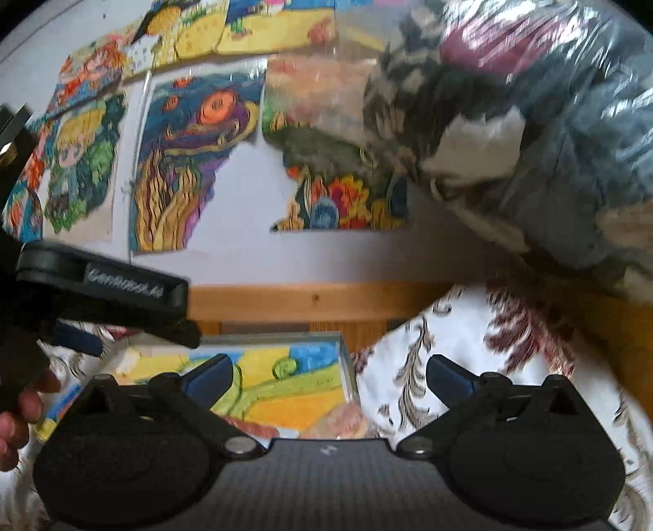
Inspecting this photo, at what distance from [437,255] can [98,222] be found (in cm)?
67.9

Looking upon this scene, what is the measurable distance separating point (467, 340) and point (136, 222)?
58.2 cm

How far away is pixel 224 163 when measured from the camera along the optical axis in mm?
493

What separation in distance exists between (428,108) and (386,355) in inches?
10.76

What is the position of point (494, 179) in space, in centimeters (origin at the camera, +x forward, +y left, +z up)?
(25.3, -16.1, 10.1)

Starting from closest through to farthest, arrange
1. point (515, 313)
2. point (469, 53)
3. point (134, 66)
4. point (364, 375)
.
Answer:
point (469, 53)
point (515, 313)
point (364, 375)
point (134, 66)

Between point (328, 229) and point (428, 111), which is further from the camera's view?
point (328, 229)

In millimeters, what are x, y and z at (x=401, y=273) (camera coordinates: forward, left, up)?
(515, -123, 16)

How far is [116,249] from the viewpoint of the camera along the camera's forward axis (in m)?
0.49

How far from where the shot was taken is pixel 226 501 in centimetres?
3.9

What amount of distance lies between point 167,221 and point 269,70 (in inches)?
13.97

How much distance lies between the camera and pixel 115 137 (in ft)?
1.55

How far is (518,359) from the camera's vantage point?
216 mm

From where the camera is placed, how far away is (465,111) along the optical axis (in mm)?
219

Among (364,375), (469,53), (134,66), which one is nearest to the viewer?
(469,53)

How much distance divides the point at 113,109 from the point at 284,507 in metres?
0.78

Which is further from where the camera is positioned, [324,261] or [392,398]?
[324,261]

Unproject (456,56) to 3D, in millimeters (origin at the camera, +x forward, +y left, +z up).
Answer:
(199, -114, 206)

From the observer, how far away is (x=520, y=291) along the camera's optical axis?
308 mm

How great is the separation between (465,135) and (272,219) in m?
0.35

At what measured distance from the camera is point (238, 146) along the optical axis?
49.2cm

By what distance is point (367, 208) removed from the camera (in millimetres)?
511
